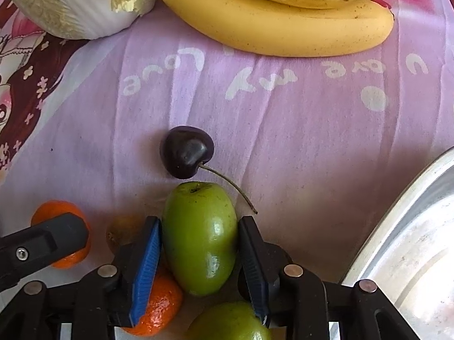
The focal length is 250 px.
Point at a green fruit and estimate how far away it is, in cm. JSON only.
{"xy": [200, 227], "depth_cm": 10.3}
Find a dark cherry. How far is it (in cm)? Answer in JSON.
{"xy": [186, 147], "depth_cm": 12.5}
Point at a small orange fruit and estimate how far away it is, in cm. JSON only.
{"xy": [166, 298], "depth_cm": 10.4}
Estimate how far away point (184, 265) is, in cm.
10.4
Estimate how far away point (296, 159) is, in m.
0.126
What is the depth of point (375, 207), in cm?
10.9
